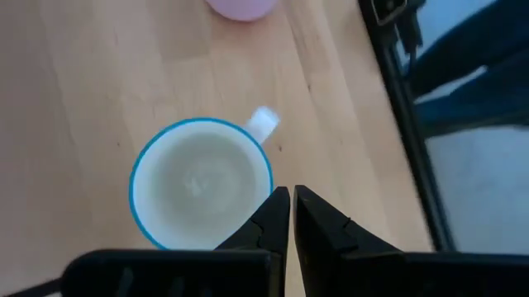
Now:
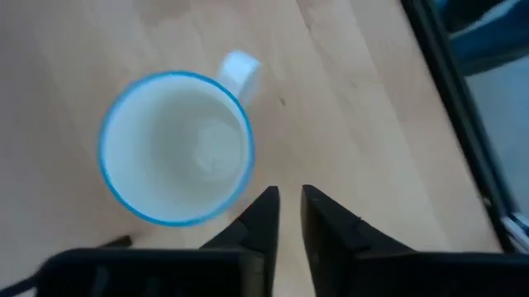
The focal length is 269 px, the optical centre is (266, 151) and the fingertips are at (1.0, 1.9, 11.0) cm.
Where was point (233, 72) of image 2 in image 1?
[259, 121]
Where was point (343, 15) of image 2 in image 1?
[338, 81]
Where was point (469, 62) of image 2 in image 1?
[429, 127]
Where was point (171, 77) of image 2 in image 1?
[203, 122]
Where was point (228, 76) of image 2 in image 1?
[254, 124]
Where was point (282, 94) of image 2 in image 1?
[281, 143]
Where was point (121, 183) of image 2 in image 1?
[143, 212]
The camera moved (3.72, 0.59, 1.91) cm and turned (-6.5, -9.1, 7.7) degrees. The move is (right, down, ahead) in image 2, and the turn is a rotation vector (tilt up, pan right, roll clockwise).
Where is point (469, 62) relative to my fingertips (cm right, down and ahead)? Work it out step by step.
Match in image 1: (429, 127)
Lens distortion: small
Corrected for the turn = (429, 127) rotated by (6.5, 9.1, -7.7) degrees = (491, 63)
Parallax in x = 491 − 469 = 22 px
Pixels from centre = 491 − 266 = 225 px
Depth = (focal length × move right − pixels from centre × move ahead) / parallax = (269 × 3.72 − 225 × 1.91) / 22 = (1000.68 − 429.75) / 22 = 570.93 / 22 = 26.0 cm
Right of the camera ≈ 19.9 cm
Down from the camera ≈ -8.8 cm
From the fingertips = (right, down, depth) − fingertips = (19.9, -8.8, 26.0) − (1.0, 1.9, 11.0) = (18.9, -10.7, 15.0) cm
Would the fingertips close on that exact spot? no
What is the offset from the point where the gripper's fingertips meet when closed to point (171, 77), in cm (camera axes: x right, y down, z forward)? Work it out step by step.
Match in image 1: (203, 122)
Lens distortion: small
Corrected for the turn = (203, 122) rotated by (6.5, 9.1, -7.7) degrees = (241, 98)
Parallax in x = 241 − 171 = 70 px
Pixels from centre = 241 − 266 = -25 px
Depth = (focal length × move right − pixels from centre × move ahead) / parallax = (269 × 3.72 − (-25) × 1.91) / 70 = (1000.68 − (-47.75)) / 70 = 1048.43 / 70 = 15.0 cm
Right of the camera = (x − centre x) × depth / focal length = (171 − 266) × 15.0 / 269 = -5.3 cm
Down from the camera = (y − centre y) × depth / focal length = (77 − 151) × 15.0 / 269 = -4.1 cm
From the fingertips = (right, down, depth) − fingertips = (-5.3, -4.1, 15.0) − (1.0, 1.9, 11.0) = (-6.3, -6.0, 4.0) cm
Would the fingertips close on that exact spot? no
